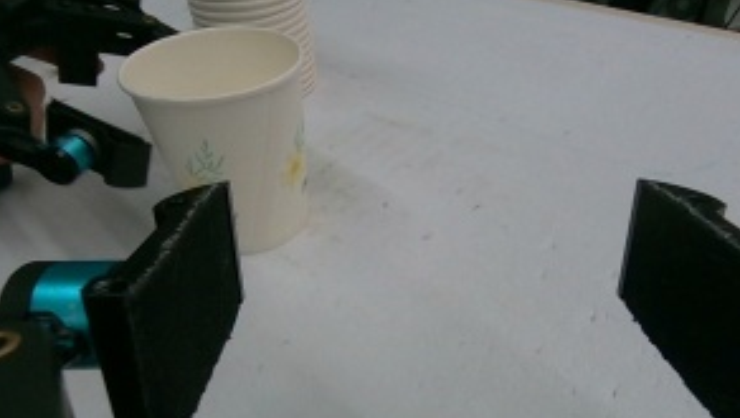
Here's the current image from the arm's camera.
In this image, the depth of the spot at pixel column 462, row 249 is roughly 24.1 centimeters.
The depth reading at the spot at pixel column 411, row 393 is 18.5 centimeters.
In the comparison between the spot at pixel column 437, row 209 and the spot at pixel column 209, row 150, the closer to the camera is the spot at pixel column 209, row 150.
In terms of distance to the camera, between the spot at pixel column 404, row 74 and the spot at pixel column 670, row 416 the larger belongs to the spot at pixel column 404, row 74.
